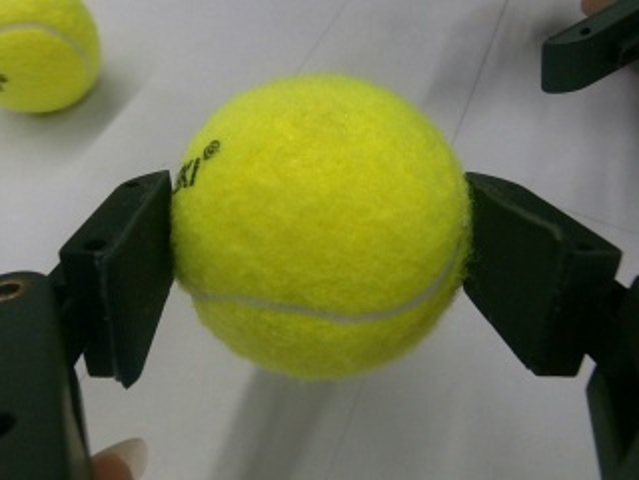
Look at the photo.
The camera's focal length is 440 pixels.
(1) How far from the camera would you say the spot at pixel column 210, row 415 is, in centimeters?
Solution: 14.6 centimeters.
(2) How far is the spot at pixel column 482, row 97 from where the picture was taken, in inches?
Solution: 9.4 inches.
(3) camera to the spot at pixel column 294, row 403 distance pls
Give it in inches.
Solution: 5.9 inches.
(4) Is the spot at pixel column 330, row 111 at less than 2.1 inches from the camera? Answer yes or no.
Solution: No.
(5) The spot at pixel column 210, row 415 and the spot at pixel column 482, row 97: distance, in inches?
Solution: 8.2 inches.
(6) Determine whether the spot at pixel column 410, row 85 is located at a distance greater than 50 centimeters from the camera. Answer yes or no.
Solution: No.
